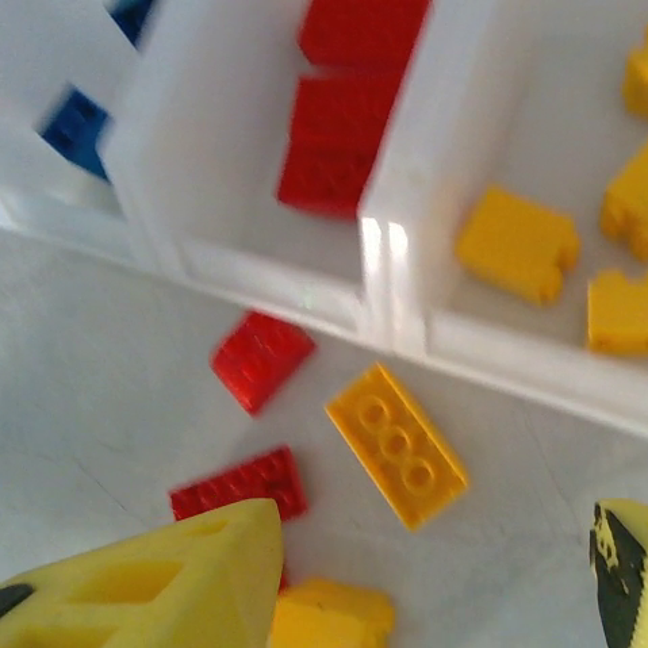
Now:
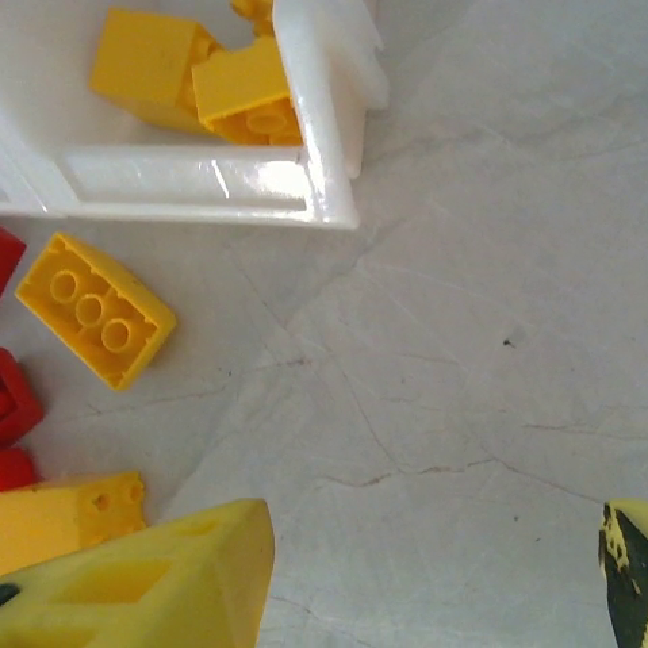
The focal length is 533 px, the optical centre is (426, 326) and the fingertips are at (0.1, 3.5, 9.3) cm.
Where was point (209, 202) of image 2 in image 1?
[553, 391]
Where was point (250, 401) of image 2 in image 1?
[518, 562]
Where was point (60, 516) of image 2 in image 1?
[343, 641]
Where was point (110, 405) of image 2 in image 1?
[372, 521]
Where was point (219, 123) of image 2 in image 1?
[596, 334]
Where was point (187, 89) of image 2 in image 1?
[550, 281]
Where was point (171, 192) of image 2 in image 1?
[520, 373]
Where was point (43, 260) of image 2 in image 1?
[358, 384]
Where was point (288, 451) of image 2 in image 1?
[550, 624]
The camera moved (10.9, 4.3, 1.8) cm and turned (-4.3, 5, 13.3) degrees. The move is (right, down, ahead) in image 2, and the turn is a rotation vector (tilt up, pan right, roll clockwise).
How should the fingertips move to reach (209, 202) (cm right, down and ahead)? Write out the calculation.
In image 1: (553, 391)
Lens distortion: small
Without the rotation = (553, 391) rotated by (4.3, -5, -13.3) degrees = (511, 325)
Shift in x = 511 - 209 = 302 px
Pixels from centre = 511 - 426 = 85 px
Depth = (focal length * move right - pixels from centre * move ahead) / shift = (533 * 10.9 - 85 * 1.8) / 302 = (5809.7 - 153) / 302 = 5656.7 / 302 = 18.7 cm
Right of the camera = (x - centre x) * depth / focal length = (209 - 426) * 18.7 / 533 = -7.6 cm
Down from the camera = (y - centre y) * depth / focal length = (202 - 326) * 18.7 / 533 = -4.4 cm
Offset = (right, down, depth) - fingertips = (-7.6, -4.4, 18.7) - (0.1, 3.5, 9.3) = (-7.7, -7.9, 9.4) cm
Between the fingers? no
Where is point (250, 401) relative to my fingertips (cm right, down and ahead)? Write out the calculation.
In image 1: (518, 562)
Lens distortion: small
Without the rotation = (518, 562) rotated by (4.3, -5, -13.3) degrees = (514, 492)
Shift in x = 514 - 250 = 264 px
Pixels from centre = 514 - 426 = 88 px
Depth = (focal length * move right - pixels from centre * move ahead) / shift = (533 * 10.9 - 88 * 1.8) / 264 = (5809.7 - 158.4) / 264 = 5651.3 / 264 = 21.4 cm
Right of the camera = (x - centre x) * depth / focal length = (250 - 426) * 21.4 / 533 = -7.1 cm
Down from the camera = (y - centre y) * depth / focal length = (401 - 326) * 21.4 / 533 = 3.0 cm
Offset = (right, down, depth) - fingertips = (-7.1, 3.0, 21.4) - (0.1, 3.5, 9.3) = (-7.2, -0.5, 12.1) cm
Between the fingers? no
